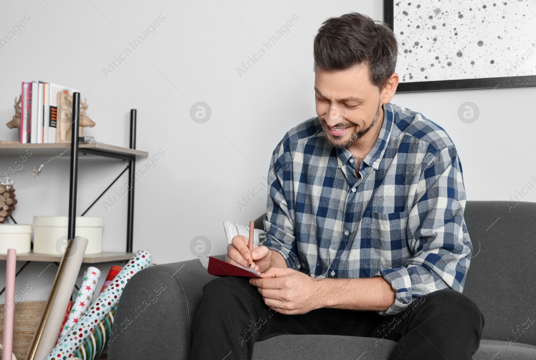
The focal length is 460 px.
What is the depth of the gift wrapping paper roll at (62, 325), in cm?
167.5
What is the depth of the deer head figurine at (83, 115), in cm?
186.6
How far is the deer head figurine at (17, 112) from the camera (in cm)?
192.7
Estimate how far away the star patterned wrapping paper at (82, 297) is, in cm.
166.1
